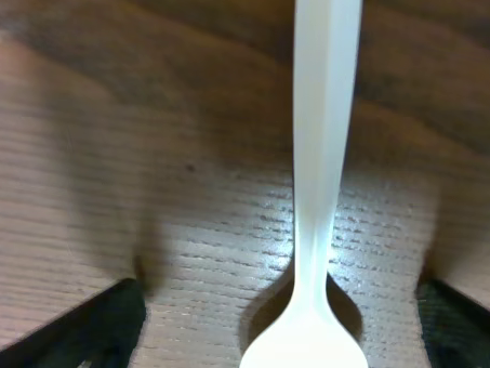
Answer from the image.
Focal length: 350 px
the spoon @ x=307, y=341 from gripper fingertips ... 16 millimetres
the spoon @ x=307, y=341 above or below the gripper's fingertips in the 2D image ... below
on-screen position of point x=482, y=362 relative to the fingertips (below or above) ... below
